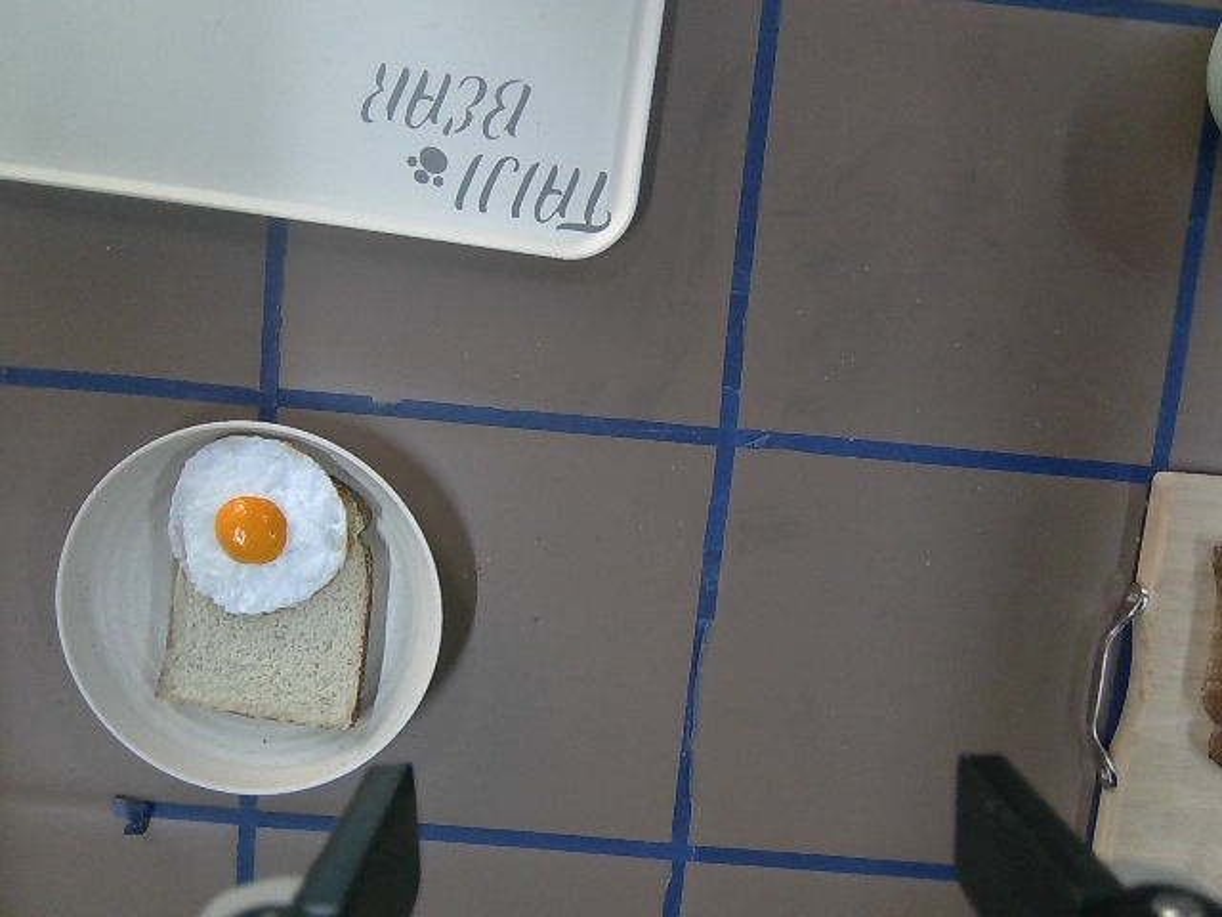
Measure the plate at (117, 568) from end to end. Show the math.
Actual size ≈ 19.5 cm
Opposite edges: (58, 608), (440, 608)
Apparent size = 440 - 58 = 382 px
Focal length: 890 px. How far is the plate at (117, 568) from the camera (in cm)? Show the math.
Distance = focal length · actual size / apparent size = 890 · 19.5 / 382 = 45.4 cm
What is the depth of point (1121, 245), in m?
0.460
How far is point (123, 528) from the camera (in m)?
0.463
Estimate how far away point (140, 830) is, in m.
0.491
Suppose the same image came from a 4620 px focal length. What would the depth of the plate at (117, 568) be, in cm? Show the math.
Distance = focal length · actual size / apparent size = 4620 · 19.5 / 382 = 235.8 cm
